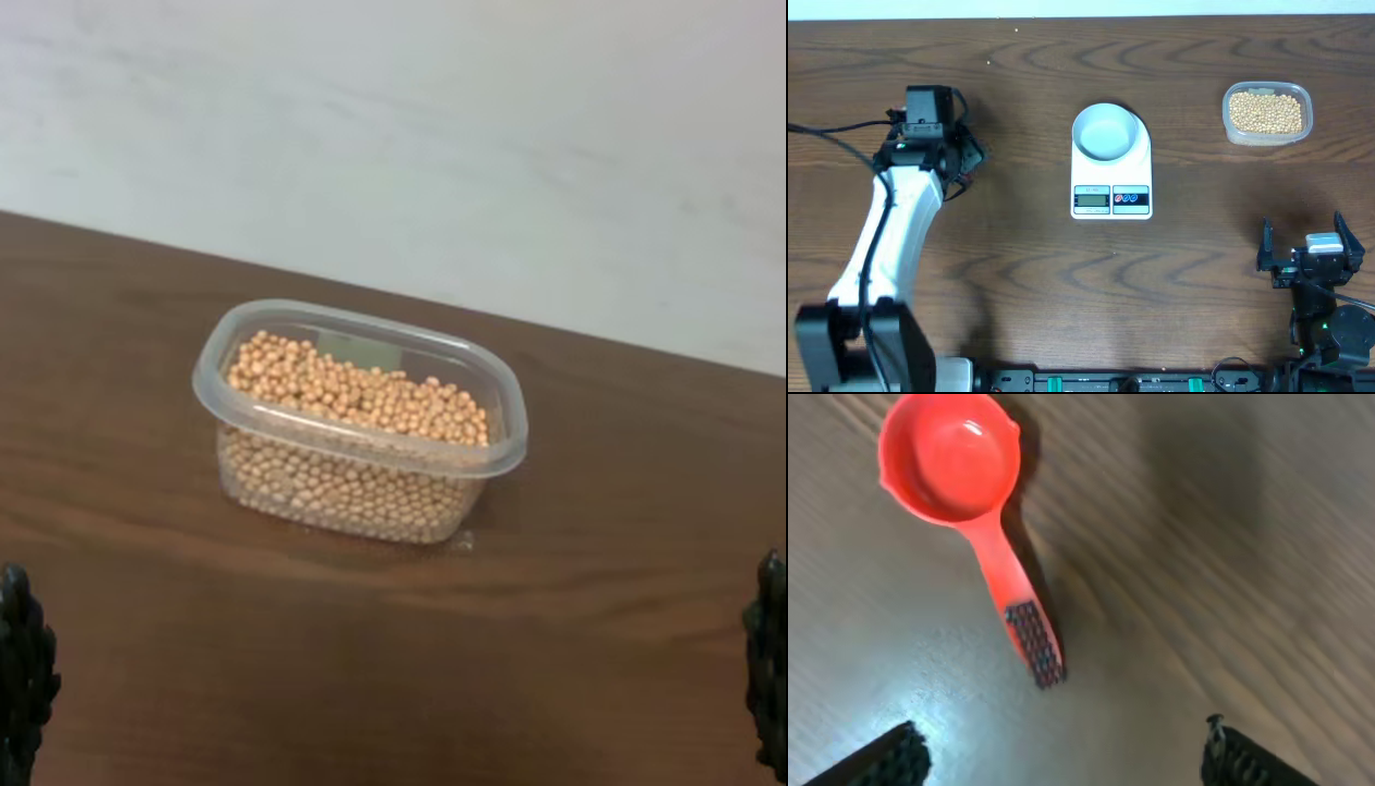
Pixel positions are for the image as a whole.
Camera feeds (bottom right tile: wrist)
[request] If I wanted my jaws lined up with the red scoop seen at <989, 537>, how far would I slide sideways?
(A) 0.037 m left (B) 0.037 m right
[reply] A
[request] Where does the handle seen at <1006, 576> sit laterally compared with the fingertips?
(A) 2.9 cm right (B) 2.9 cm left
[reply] B
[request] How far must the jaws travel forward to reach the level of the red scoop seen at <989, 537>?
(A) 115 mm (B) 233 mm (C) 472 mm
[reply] A
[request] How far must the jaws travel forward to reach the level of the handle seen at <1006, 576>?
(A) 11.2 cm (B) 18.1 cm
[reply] A
